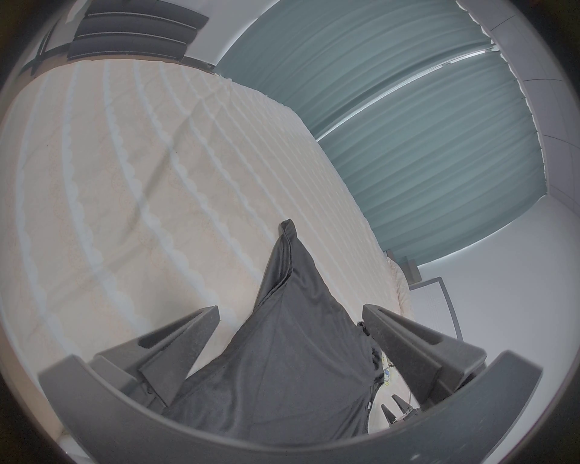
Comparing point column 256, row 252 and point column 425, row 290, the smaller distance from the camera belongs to point column 256, row 252.
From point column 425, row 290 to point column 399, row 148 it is 1.354 m.
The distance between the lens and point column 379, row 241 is 1.587 m.
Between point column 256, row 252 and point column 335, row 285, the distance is 0.253 m.
